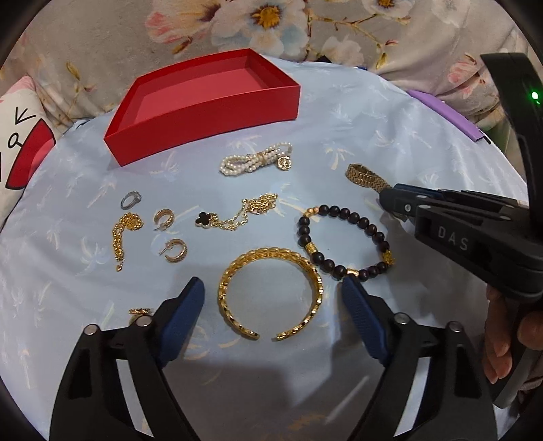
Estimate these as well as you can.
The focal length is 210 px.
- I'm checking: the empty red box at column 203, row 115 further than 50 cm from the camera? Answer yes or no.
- No.
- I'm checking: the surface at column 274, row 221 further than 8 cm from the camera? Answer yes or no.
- Yes.
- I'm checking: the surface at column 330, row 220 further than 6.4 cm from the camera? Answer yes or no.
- Yes.
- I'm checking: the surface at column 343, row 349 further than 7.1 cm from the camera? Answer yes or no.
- Yes.
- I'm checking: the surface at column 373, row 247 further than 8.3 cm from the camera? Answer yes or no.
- Yes.
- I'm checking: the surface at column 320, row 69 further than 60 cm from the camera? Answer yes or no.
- No.
